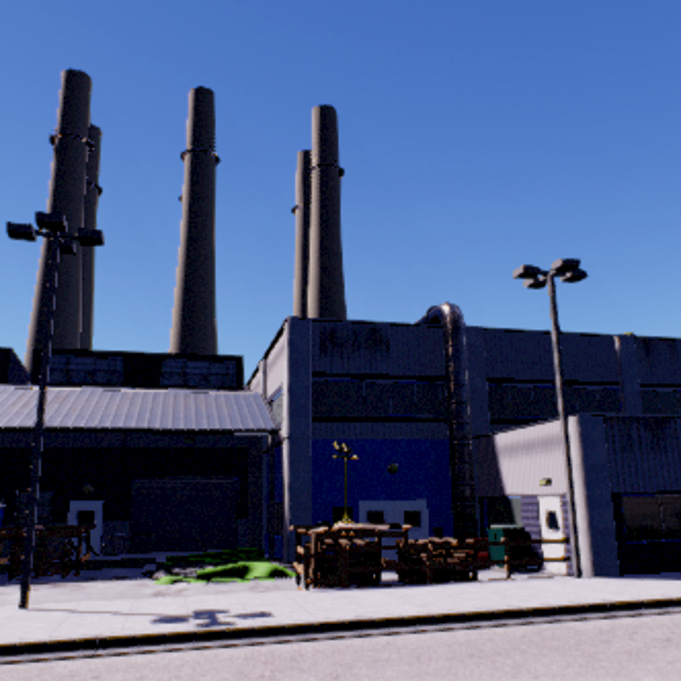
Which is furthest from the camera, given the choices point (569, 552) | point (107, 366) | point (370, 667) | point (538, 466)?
point (107, 366)

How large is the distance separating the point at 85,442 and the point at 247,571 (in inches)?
517

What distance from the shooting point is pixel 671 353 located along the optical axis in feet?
105

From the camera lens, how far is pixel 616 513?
67.2 ft

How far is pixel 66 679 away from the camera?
10.4 m

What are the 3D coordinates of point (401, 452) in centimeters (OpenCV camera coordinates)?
(260, 485, 2761)

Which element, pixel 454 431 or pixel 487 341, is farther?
pixel 487 341

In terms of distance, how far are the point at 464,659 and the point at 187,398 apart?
2304 cm

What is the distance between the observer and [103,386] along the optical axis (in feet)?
116

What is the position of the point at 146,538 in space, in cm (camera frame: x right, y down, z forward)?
(-921, 960, 3144)

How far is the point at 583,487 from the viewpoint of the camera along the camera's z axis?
20.2 meters

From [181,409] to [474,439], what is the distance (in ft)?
43.3

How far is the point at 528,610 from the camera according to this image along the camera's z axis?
14.4 metres

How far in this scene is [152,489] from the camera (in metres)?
32.1

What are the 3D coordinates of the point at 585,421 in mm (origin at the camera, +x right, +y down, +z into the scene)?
(7879, 2686, 20763)

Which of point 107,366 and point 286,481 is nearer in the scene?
point 286,481

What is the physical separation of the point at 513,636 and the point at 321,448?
583 inches

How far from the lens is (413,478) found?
27453 mm

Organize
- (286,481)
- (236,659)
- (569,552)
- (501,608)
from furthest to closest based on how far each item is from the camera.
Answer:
1. (286,481)
2. (569,552)
3. (501,608)
4. (236,659)

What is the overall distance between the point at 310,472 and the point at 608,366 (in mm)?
15376

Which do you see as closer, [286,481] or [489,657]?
[489,657]

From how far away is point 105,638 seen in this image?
40.3ft

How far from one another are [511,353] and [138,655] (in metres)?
22.0
